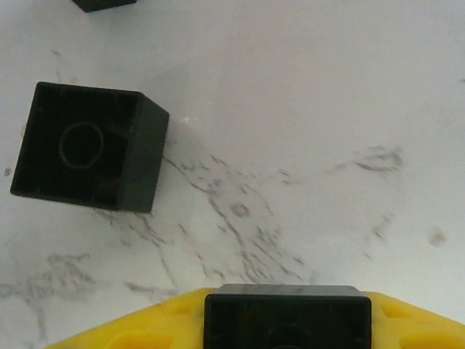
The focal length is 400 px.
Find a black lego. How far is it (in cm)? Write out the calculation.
Location: (286, 334)
Opposite edges: (203, 341), (371, 341)
Apparent size = 371 - 203 = 168 px
Physical size ≈ 3.1 cm
Depth = focal length * physical size / apparent size = 400 * 3.1 / 168 = 7.4 cm
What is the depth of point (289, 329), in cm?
7.4
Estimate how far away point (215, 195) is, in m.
0.12
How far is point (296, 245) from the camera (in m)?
0.12
